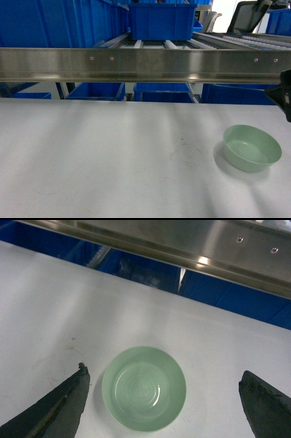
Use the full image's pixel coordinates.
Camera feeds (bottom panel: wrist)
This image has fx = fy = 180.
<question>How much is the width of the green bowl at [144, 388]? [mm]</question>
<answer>Around 117 mm, I'd say.</answer>
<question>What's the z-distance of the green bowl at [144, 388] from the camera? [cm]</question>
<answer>Approximately 29.4 cm.</answer>
